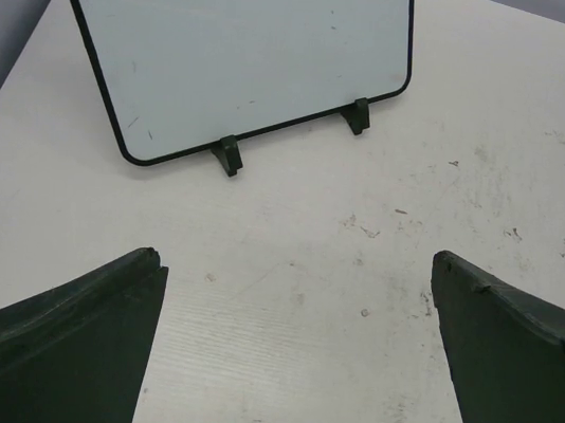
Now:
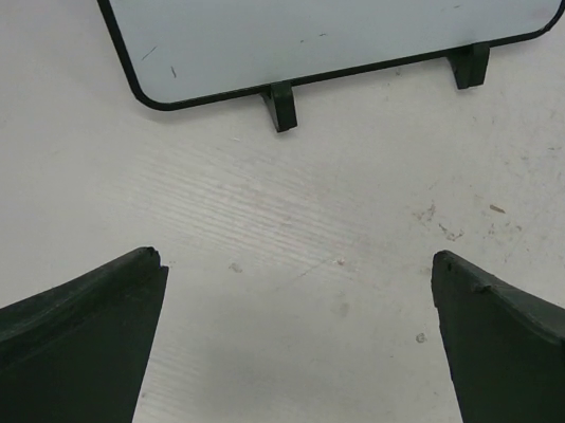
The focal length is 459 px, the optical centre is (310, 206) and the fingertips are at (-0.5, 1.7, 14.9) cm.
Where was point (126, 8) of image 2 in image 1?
[117, 90]
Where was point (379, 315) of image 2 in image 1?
[328, 299]
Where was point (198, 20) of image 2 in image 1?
[166, 96]
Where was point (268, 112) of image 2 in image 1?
[219, 164]
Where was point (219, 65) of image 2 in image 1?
[182, 127]
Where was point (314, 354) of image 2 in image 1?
[283, 337]
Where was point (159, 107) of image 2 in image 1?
[139, 163]
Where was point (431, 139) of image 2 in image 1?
[342, 170]
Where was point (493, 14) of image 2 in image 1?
[365, 80]
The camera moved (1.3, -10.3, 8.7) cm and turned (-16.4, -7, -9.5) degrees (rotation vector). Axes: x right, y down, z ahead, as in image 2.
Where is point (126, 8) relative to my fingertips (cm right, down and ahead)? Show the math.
Match in image 1: (117, 90)
Lens distortion: small
With the camera's turn undone = (117, 90) rotated by (16.4, 7, 9.5) degrees = (194, -86)
Parallax in y = -86 − 8 = -94 px
Pixels from centre = -86 − 206 = -292 px
Depth = (focal length × move down − pixels from centre × move ahead) ÷ parallax = (459 × (-10.3) − (-292) × 8.7) ÷ (-94) = (-4727.7 − (-2540.4)) ÷ (-94) = -2187.3 ÷ (-94) = 23.3 cm
Right of the camera ≈ -9.5 cm
Down from the camera ≈ -10.1 cm
From the fingertips = (right, down, depth) − fingertips = (-9.5, -10.1, 23.3) − (-0.5, 1.7, 14.9) = (-9.0, -11.8, 8.4) cm
If I closed now, would that point be between the fingertips? no
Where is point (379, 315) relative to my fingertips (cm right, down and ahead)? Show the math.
Match in image 1: (328, 299)
Lens distortion: small
With the camera's turn undone = (328, 299) rotated by (16.4, 7, 9.5) degrees = (379, 173)
Parallax in y = 173 − 315 = -142 px
Pixels from centre = 173 − 206 = -33 px
Depth = (focal length × move down − pixels from centre × move ahead) ÷ parallax = (459 × (-10.3) − (-33) × 8.7) ÷ (-142) = (-4727.7 − (-287.1)) ÷ (-142) = -4440.6 ÷ (-142) = 31.3 cm
Right of the camera = (x − centre x) × depth ÷ focal length = (379 − 310) × 31.3 ÷ 459 = 4.7 cm
Down from the camera = (y − centre y) × depth ÷ focal length = (315 − 206) × 31.3 ÷ 459 = 7.4 cm
From the fingertips = (right, down, depth) − fingertips = (4.7, 7.4, 31.3) − (-0.5, 1.7, 14.9) = (5.2, 5.7, 16.4) cm
If I closed now, would that point be between the fingertips? no
